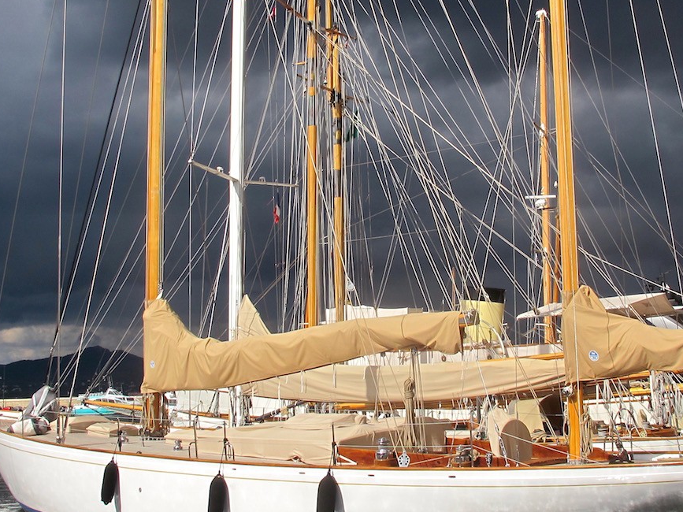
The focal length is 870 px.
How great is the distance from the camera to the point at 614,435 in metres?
18.9

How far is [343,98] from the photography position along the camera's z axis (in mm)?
31689

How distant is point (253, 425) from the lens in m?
19.5

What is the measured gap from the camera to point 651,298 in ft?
102

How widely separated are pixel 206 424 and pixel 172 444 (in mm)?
10198

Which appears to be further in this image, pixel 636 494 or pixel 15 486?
pixel 15 486

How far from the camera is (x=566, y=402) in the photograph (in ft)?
57.6

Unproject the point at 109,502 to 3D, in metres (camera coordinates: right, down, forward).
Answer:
(-4.93, 5.24, 19.13)

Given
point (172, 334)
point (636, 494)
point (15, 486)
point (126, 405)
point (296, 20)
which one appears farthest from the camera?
point (126, 405)

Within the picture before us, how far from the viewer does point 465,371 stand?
730 inches

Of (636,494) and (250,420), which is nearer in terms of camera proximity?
(636,494)

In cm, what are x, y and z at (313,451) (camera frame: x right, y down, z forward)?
(-53, 370, 1687)

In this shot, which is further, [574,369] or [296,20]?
[296,20]

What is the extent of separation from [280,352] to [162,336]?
353 cm

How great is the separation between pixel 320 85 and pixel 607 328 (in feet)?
54.4

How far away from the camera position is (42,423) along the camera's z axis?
76.5ft

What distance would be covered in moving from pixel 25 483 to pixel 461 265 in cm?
1224

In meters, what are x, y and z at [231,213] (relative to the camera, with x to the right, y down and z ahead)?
(-3.09, -1.22, 24.66)

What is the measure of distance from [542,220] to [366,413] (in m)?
7.72

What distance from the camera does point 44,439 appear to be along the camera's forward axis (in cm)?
2151

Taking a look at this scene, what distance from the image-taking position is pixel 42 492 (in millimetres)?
21748

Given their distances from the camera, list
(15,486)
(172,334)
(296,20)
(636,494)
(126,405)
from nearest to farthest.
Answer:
(636,494), (172,334), (15,486), (296,20), (126,405)

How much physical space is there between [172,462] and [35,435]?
6.84 m
